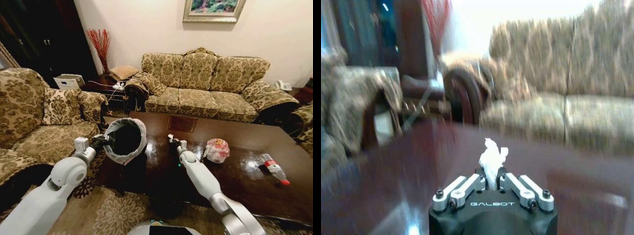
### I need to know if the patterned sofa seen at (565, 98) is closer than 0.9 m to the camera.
No.

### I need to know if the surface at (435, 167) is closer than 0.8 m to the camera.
Yes.

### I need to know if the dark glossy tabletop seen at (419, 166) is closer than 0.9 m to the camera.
Yes.

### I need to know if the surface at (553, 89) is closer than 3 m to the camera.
Yes.

